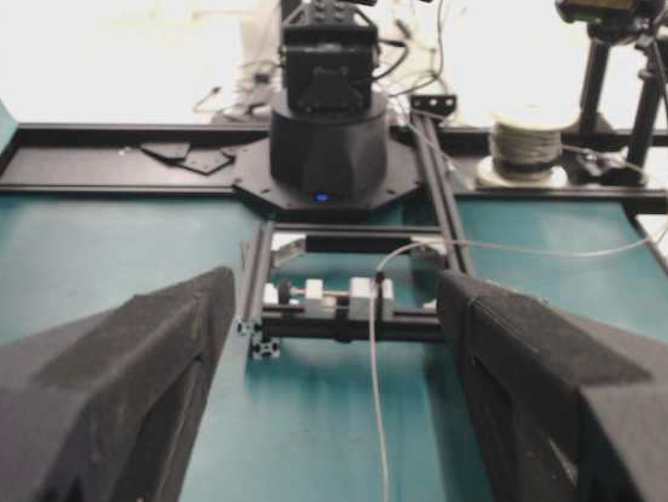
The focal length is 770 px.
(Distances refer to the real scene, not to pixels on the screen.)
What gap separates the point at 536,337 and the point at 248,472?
40.1 cm

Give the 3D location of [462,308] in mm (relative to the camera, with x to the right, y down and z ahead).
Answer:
(24, 11, 144)

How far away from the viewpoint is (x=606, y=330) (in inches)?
4.52

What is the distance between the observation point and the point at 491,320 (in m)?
0.124

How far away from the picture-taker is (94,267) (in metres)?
0.681

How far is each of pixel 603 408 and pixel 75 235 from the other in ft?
2.295

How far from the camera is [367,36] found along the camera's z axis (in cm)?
73.6

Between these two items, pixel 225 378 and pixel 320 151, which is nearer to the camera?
pixel 225 378

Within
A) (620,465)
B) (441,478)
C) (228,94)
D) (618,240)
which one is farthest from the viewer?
(228,94)

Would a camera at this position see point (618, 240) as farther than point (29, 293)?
Yes

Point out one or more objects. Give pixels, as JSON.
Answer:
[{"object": "wire spool", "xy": [530, 139]}]

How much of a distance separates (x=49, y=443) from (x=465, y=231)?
686 millimetres

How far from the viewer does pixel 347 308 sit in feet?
1.831

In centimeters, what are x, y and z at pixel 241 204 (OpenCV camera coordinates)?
(-9.6, -4.9, 79.4)

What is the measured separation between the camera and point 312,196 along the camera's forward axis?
0.772 m

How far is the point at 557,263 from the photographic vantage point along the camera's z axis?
2.330 ft

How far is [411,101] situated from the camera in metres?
0.956
